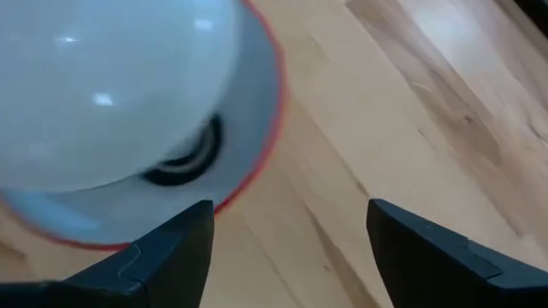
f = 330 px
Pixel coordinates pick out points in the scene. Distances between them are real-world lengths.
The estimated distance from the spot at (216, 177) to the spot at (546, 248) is 28.0 centimeters.
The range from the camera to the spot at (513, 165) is 29.0 centimeters.
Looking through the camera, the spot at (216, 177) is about 19.5 centimeters away.
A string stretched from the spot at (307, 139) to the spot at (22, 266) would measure 23.0 centimeters.
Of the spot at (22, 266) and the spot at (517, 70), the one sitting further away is the spot at (517, 70).
